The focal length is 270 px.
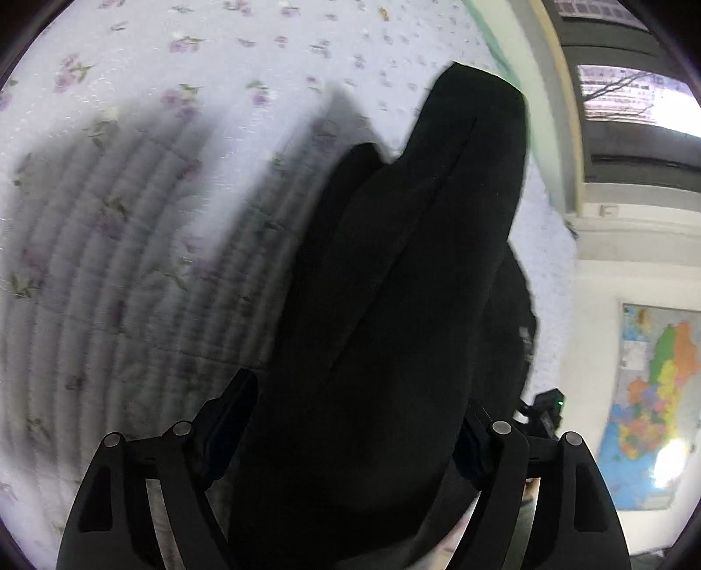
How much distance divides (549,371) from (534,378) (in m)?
0.14

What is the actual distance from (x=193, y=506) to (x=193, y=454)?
2.2 centimetres

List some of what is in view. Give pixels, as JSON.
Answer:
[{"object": "large black garment", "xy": [416, 262]}, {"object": "quilted floral bedspread", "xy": [153, 153]}, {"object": "wall map", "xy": [653, 403]}, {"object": "window", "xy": [631, 96]}]

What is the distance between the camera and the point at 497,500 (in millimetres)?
44

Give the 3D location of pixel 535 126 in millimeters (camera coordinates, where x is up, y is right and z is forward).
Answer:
(501, 543, 509)

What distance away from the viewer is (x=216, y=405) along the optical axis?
0.08 meters

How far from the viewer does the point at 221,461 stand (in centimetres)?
6.9

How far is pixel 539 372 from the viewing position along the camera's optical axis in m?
0.66

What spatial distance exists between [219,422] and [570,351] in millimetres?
1288

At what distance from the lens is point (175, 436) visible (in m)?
0.07

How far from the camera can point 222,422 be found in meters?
0.08

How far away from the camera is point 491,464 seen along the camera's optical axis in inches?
2.36

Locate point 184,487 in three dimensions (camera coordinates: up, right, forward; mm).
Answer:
(-47, -40, 48)

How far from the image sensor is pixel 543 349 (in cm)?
65.0
